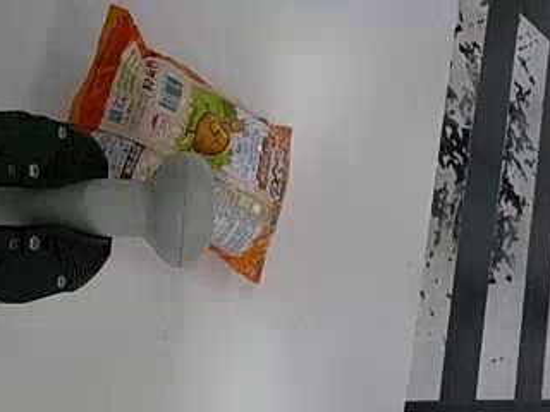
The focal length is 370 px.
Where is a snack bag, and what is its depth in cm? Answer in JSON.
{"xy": [150, 109], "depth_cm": 28.4}
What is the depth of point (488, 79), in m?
2.06
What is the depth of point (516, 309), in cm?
216.7
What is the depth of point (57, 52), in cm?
30.5
